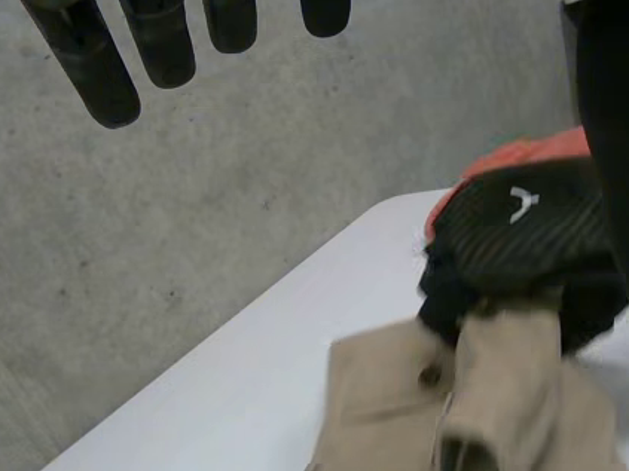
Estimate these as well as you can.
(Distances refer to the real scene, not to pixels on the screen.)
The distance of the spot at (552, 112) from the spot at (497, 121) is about 296 mm.
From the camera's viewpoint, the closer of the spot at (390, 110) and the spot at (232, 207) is the spot at (232, 207).
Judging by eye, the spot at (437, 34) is 1193 mm from the camera.
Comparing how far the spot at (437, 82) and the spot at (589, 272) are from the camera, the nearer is the spot at (589, 272).
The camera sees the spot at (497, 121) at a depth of 1339 mm.
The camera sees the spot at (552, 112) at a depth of 1535 mm.
